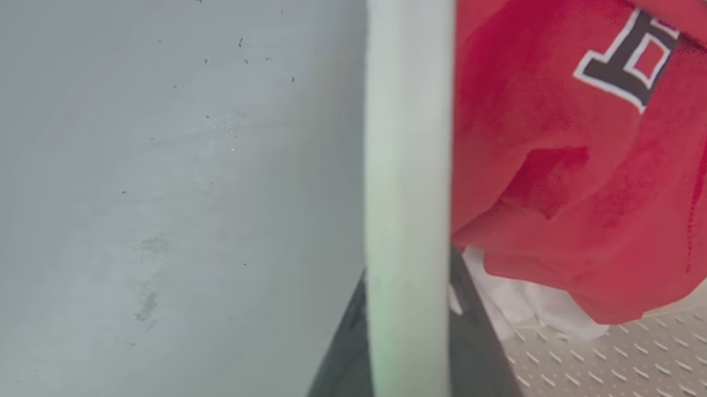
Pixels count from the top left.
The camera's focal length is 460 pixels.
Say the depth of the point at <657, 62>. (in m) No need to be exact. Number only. 0.16
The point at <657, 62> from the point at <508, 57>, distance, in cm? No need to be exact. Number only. 6
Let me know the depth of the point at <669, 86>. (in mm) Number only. 167
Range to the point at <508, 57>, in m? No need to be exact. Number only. 0.16
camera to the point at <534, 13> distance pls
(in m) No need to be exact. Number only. 0.16
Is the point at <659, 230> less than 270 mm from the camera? Yes
